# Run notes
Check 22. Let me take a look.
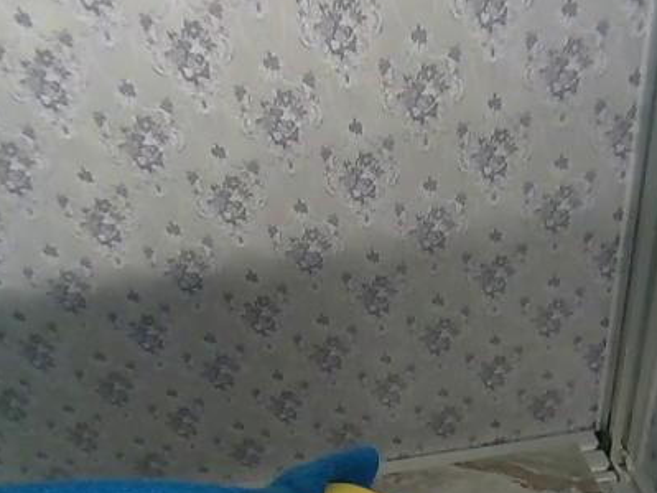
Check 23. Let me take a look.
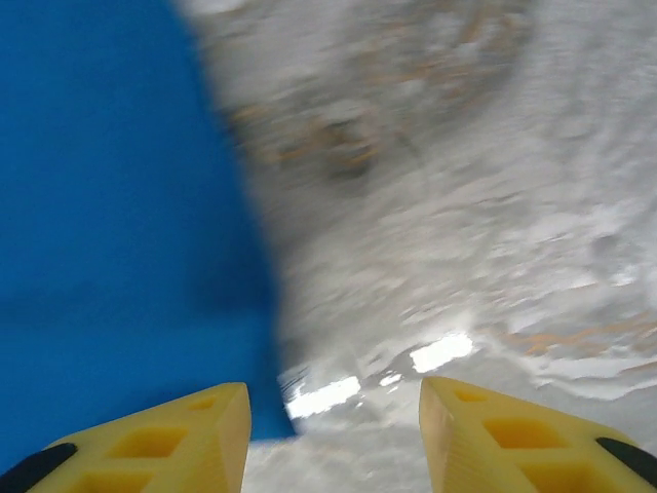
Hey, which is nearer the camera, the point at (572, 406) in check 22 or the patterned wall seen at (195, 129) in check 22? The patterned wall seen at (195, 129) in check 22
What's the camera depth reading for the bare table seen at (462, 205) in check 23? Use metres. 0.13 m
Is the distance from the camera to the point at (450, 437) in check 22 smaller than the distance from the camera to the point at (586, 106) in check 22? No
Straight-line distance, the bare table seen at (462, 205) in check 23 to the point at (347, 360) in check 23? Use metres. 0.07 m
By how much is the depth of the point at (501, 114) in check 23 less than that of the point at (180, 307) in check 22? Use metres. 0.49 m
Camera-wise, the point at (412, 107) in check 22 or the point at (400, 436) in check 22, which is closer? The point at (412, 107) in check 22
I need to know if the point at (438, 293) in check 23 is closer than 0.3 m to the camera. Yes
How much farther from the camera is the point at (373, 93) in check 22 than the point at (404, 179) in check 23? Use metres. 0.39 m
